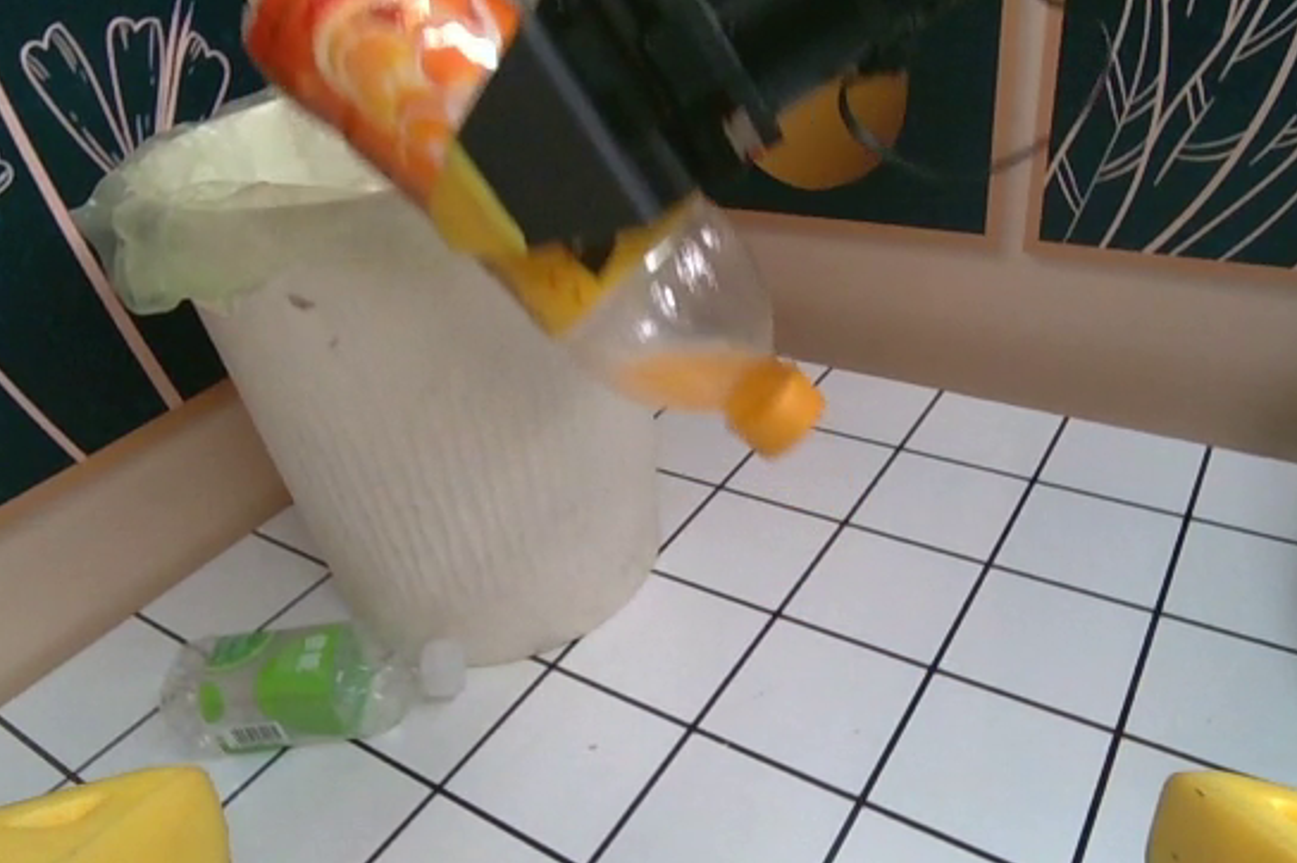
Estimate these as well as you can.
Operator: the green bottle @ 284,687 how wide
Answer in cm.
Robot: It's about 6.5 centimetres across.
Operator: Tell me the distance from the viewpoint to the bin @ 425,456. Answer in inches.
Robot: 18.6 inches or so.
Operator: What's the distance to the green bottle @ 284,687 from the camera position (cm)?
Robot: Roughly 50.9 centimetres.
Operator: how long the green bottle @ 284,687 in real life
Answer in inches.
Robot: Roughly 6.0 inches.
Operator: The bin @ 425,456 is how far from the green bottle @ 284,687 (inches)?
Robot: About 6.1 inches, straight-line.
